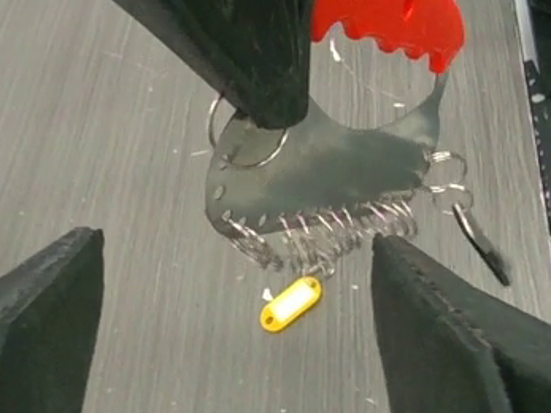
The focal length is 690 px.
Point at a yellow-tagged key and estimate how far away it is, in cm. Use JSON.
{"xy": [299, 297], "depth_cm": 47.6}
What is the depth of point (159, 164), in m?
0.600
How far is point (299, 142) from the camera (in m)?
0.181
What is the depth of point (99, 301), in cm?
14.8
